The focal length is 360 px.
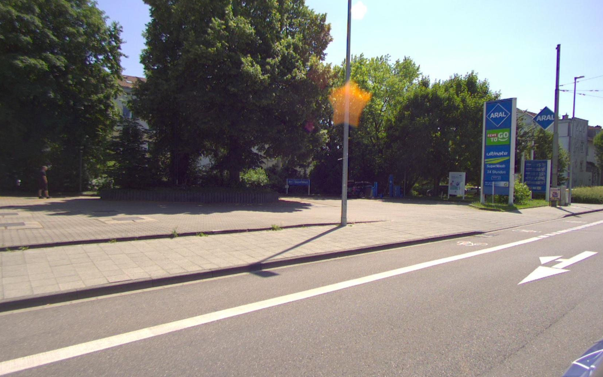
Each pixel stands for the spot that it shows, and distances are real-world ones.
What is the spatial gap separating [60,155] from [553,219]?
31162 mm

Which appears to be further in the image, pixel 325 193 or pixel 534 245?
pixel 325 193

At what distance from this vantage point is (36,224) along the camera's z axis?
32.9 feet

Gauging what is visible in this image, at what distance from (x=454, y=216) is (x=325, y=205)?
7759 mm

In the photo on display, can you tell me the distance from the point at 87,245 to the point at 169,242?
1.52 m

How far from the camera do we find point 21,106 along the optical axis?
81.8 feet

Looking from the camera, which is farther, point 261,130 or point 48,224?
point 261,130

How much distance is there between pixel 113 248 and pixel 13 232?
3972mm

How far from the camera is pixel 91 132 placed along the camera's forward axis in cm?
2577

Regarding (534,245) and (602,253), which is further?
(534,245)

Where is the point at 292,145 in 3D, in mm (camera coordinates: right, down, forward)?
(-538, -2557, 22411)

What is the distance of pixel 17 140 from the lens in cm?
2420

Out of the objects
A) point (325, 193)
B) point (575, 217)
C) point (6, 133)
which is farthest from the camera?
point (325, 193)

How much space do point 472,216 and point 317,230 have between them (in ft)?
31.4

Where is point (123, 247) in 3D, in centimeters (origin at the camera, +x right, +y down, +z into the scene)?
(-350, 113, 708)

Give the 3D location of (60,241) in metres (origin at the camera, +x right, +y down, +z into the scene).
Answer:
(-5.31, 1.11, 7.89)

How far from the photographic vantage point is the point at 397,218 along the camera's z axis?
14.7 metres

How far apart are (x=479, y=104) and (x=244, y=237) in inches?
1064

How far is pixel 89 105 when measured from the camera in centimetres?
2520

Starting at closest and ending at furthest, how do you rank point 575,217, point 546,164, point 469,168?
point 575,217 < point 546,164 < point 469,168

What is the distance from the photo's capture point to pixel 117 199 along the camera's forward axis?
68.8ft

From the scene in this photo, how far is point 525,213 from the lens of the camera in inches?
783

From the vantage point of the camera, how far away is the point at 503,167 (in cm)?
2426
